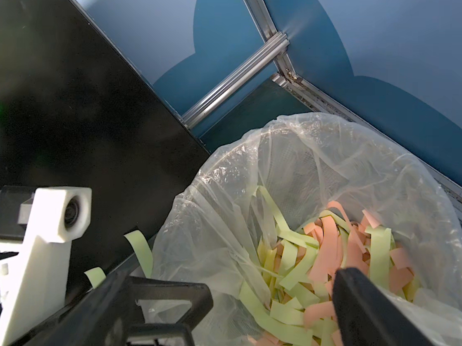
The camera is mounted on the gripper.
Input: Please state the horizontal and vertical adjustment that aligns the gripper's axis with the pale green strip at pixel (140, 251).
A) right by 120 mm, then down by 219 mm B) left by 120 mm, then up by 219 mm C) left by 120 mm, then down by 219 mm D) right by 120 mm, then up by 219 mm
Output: C)
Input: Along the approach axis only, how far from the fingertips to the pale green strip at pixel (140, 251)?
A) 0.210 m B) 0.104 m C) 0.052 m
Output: A)
